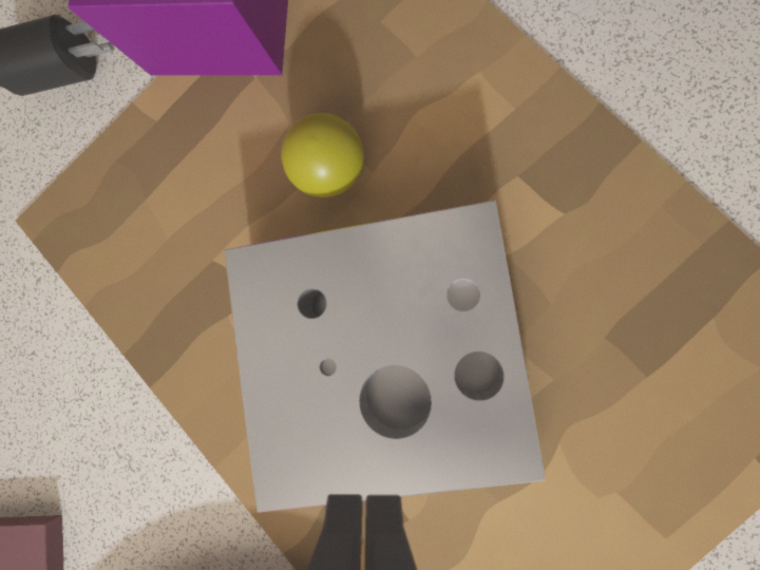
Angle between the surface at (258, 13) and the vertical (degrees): 0°
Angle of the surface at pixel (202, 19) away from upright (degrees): 0°
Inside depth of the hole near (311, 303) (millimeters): 24 mm
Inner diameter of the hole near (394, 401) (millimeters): 32 mm
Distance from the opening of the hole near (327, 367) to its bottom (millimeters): 5 mm
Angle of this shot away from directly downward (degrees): 9°
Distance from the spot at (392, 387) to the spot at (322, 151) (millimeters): 114 mm
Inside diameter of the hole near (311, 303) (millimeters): 14 mm
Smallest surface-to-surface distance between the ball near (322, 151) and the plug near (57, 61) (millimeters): 119 mm
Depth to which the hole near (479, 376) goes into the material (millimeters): 23 mm
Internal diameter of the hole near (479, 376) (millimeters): 21 mm
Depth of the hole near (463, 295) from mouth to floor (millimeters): 5 mm
